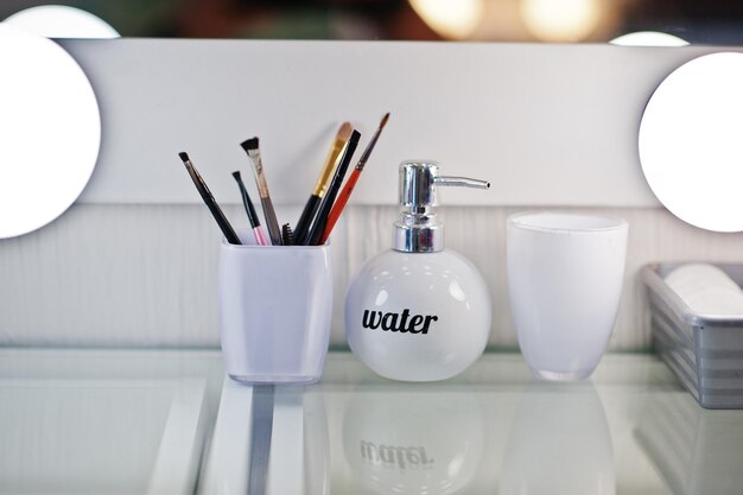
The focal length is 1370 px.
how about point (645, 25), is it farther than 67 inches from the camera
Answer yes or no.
no
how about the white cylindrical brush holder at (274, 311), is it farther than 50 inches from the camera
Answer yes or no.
no
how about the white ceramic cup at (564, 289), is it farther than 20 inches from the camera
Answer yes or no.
yes
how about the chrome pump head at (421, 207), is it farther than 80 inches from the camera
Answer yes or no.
no
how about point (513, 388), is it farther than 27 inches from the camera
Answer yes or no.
yes
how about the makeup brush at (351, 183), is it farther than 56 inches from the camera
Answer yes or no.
no
